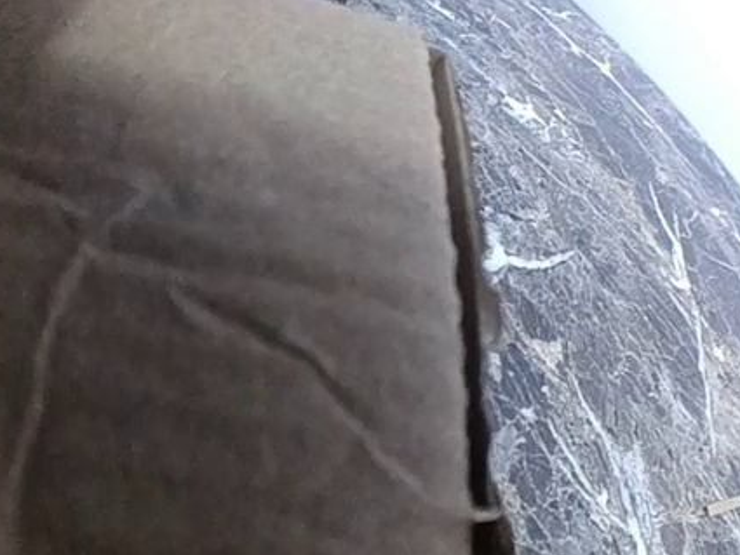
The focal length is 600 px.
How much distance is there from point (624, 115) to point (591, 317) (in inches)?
8.36

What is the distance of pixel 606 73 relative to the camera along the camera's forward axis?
0.414 m

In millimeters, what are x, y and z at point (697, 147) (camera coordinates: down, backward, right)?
(-107, -423, 262)

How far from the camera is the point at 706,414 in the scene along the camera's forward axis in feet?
0.761

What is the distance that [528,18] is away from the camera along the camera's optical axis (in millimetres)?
407

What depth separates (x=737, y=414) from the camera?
0.805 ft

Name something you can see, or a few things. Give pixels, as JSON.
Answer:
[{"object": "box wall", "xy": [105, 298]}]

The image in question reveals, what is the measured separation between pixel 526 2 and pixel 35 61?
1.521 feet

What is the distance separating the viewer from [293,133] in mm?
46

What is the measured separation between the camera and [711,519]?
0.199 meters

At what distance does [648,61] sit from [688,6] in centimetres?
6.6

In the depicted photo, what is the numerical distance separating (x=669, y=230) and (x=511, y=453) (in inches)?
7.94

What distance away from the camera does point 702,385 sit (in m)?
0.243

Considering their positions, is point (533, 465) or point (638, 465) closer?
point (533, 465)

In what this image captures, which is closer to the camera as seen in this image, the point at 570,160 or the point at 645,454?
the point at 645,454

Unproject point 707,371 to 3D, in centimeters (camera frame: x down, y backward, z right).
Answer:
(4.0, -25.1, 16.1)

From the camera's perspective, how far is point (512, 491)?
166 millimetres

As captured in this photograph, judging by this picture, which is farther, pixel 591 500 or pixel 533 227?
pixel 533 227
